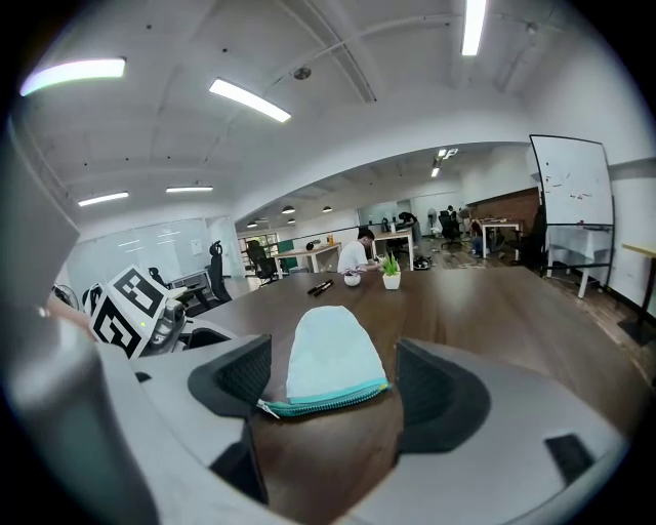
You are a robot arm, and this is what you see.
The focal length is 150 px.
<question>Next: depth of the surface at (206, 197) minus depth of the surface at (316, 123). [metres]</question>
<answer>By about 1.31 meters.</answer>
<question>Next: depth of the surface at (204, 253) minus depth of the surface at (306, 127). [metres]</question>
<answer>By about 1.30 meters.</answer>
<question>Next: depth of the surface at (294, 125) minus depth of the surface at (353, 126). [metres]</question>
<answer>By about 0.39 meters.</answer>
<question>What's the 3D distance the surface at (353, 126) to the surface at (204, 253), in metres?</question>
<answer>Around 5.22 meters, point to point.</answer>
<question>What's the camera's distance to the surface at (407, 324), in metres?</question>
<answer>Approximately 0.30 meters.</answer>
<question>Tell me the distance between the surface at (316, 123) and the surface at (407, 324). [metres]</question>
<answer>It's about 3.90 meters.</answer>
